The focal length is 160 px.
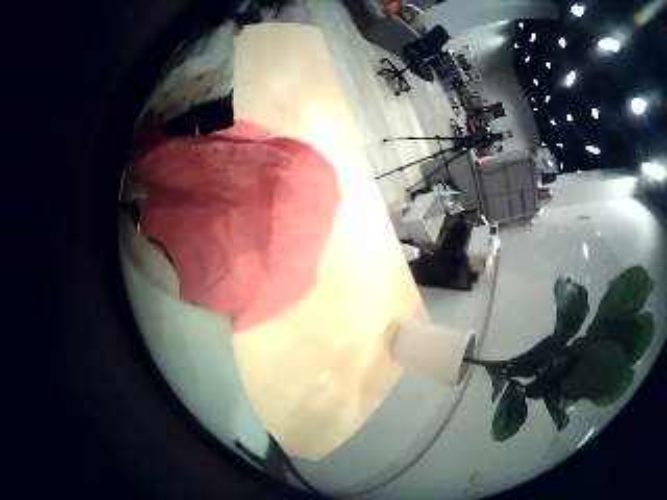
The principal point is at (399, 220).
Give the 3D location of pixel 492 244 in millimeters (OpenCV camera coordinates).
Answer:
(679, 181, 1035)

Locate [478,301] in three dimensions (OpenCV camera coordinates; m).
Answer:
(0.602, 0.624, 1.043)

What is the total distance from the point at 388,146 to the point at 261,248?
175.6 centimetres

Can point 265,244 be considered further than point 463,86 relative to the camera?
No

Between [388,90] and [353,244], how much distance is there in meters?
2.384

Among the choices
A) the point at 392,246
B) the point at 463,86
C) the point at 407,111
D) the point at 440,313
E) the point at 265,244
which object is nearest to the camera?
the point at 265,244

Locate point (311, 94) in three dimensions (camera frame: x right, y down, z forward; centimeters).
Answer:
(-21.1, -29.9, 27.4)

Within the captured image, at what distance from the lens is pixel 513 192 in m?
1.562

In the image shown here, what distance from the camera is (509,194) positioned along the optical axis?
5.256 feet

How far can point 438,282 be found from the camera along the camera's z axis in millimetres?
1335

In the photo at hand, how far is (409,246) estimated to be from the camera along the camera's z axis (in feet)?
3.835

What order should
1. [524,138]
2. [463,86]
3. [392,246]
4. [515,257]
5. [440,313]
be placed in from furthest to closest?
[524,138]
[463,86]
[515,257]
[440,313]
[392,246]

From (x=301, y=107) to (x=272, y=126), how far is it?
8.6cm

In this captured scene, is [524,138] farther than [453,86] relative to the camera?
Yes

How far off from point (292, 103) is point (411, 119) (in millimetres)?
2392

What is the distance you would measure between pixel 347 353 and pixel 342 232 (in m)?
0.290

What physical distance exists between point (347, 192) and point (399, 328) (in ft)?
1.410

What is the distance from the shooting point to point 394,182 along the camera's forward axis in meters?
1.690

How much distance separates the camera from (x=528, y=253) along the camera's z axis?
4.001ft

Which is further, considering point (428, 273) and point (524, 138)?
point (524, 138)

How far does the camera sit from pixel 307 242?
0.770 feet

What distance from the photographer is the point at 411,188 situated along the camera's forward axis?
1.827m

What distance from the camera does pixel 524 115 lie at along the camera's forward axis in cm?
488.2
